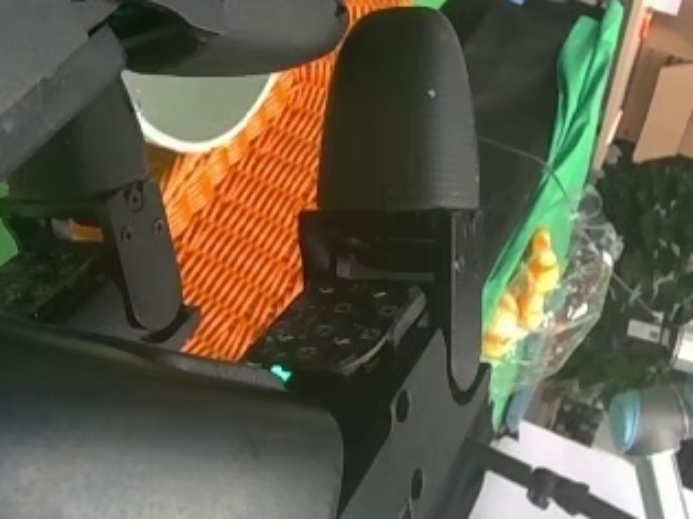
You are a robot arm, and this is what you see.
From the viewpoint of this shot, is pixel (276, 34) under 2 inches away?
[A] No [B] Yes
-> A
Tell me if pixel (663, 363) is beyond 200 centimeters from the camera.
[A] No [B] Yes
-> A
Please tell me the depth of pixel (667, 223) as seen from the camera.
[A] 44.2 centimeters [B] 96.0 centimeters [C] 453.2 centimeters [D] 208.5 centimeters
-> C
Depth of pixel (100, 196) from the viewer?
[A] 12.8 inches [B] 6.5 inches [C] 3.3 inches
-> B
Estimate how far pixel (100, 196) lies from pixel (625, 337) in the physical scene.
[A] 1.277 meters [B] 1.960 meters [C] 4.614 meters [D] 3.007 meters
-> A
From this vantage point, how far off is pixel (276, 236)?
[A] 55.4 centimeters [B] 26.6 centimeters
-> A
